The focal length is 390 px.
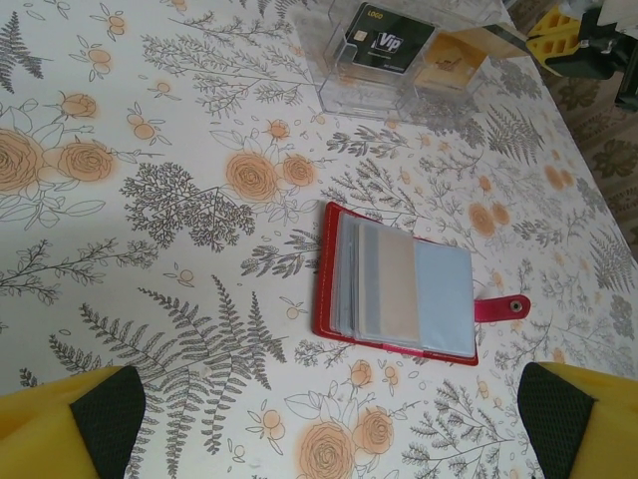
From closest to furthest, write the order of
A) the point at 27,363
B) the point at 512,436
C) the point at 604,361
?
the point at 27,363 → the point at 512,436 → the point at 604,361

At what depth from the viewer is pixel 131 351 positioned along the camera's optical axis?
0.677ft

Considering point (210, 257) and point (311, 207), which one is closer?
point (210, 257)

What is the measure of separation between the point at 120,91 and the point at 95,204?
0.086m

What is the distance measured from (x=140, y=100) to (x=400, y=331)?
9.68 inches

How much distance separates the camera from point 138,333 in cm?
21.1

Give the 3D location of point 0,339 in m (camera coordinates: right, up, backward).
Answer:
(-0.151, -0.047, -0.181)

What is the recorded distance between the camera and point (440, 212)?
38.7cm

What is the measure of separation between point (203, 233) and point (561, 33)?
31.2 centimetres

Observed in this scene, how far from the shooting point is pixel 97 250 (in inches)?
8.49

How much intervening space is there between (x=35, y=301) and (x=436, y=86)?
1.321ft

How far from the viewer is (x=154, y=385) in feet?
0.676

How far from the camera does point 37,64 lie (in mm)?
237

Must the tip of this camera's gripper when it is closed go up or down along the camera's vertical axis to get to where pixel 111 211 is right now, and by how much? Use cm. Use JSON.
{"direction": "up", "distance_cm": 5.1}

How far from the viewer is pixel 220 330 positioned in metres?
0.234

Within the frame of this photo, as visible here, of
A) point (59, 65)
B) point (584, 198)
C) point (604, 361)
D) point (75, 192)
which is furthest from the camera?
point (584, 198)

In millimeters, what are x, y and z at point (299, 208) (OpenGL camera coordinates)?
(-18, 25, -299)

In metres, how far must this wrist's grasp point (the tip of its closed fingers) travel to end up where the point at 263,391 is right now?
0.156

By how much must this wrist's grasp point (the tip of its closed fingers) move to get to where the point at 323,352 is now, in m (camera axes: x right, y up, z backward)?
(-0.001, -0.042, -0.170)

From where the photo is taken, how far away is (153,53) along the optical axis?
0.282 m

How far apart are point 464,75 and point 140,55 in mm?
329

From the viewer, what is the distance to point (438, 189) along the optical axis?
399 millimetres

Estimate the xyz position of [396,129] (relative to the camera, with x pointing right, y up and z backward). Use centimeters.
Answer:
(7.6, 11.4, -40.1)

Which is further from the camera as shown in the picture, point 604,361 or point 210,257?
point 604,361

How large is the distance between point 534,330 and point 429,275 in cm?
15.9

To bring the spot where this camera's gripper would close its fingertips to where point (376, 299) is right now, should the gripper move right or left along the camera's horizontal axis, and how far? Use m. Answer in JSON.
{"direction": "right", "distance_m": 0.038}

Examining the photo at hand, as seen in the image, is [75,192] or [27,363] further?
[75,192]
